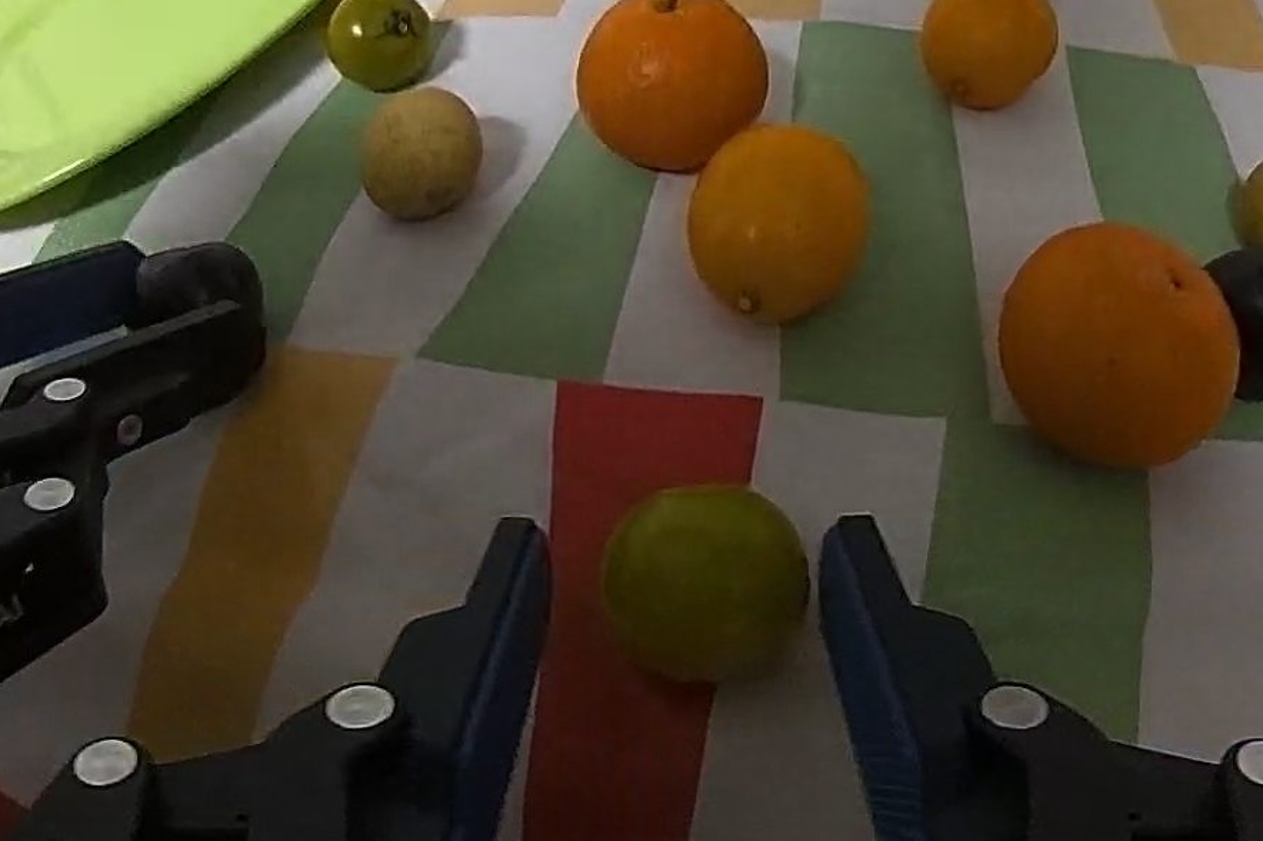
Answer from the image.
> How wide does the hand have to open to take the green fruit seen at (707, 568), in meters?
About 0.028 meters.
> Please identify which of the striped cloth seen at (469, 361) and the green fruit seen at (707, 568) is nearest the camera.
the green fruit
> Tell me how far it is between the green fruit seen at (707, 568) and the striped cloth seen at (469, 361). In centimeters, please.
roughly 7.1 centimeters
